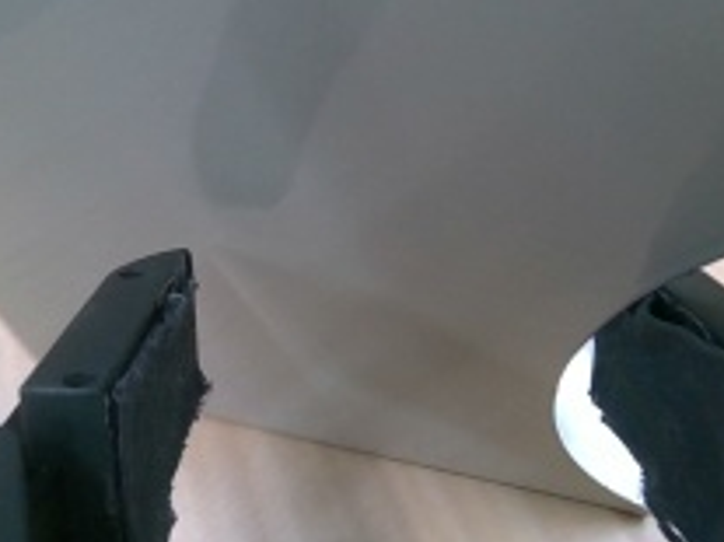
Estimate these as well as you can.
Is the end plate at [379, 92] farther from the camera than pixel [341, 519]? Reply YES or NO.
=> NO.
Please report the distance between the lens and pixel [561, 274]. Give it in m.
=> Approx. 0.090 m.
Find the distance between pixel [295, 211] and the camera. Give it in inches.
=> Approx. 3.7 in.
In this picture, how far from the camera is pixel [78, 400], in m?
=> Approx. 0.065 m.
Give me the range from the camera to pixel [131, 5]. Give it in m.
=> Approx. 0.078 m.
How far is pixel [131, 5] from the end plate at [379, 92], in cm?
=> Approx. 2.8 cm.
